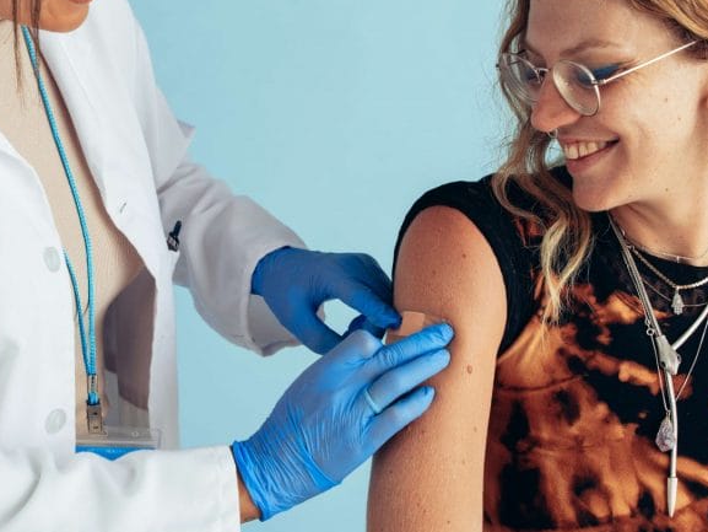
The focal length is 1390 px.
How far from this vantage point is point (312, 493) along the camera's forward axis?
1671 millimetres

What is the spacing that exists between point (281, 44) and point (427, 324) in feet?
4.22

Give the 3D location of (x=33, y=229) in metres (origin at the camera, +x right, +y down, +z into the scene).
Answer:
(-0.38, -0.04, 1.64)

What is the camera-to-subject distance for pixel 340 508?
3187mm

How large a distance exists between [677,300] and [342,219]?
1.30m

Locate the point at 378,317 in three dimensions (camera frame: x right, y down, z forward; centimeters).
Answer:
(3, 7, 180)

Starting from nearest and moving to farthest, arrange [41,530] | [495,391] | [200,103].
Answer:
[41,530]
[495,391]
[200,103]

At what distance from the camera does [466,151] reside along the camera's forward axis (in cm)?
305

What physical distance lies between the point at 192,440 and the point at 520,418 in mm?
1429

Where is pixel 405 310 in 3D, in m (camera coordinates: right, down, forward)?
(0.06, 0.05, 1.73)

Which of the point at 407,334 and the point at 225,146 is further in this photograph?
the point at 225,146

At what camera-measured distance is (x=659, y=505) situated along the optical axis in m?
1.73

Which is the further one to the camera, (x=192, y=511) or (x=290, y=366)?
(x=290, y=366)

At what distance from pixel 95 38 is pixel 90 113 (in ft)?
0.51

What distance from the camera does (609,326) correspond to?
1751mm

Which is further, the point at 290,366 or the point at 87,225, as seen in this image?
the point at 290,366

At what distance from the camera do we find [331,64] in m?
2.88

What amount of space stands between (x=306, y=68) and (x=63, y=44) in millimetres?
1082

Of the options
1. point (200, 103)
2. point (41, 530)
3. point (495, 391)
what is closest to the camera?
point (41, 530)

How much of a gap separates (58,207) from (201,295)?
409 millimetres

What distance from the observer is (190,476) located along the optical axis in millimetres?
1581

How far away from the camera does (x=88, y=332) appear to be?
1.75 m

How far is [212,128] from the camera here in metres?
2.87
